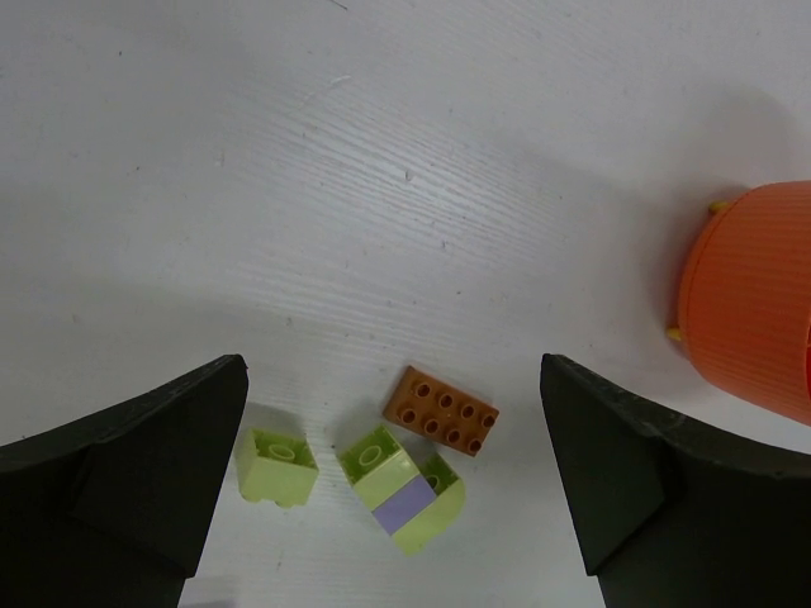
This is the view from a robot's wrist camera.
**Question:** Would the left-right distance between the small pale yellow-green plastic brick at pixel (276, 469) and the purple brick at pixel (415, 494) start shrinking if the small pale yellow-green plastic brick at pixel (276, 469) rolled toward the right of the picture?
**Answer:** Yes.

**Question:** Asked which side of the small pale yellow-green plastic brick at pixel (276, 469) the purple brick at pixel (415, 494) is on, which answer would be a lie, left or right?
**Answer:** Left.

